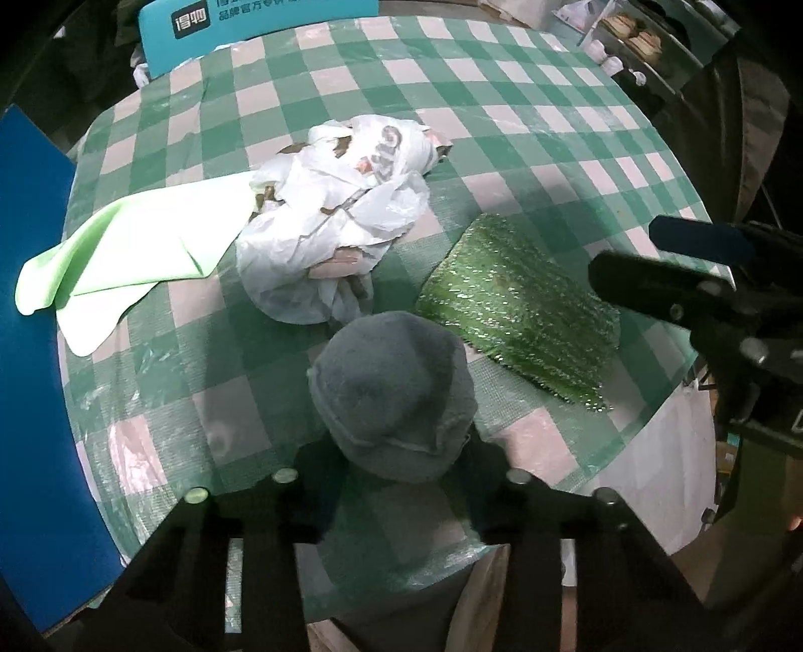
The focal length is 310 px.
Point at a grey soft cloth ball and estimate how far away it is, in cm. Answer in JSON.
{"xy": [391, 388], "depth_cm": 8.5}
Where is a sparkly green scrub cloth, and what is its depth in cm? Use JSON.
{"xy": [497, 293], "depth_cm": 14.0}
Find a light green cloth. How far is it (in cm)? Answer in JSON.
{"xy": [146, 238], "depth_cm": 11.8}
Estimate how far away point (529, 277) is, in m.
0.14
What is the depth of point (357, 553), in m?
0.11
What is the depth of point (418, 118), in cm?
17.6
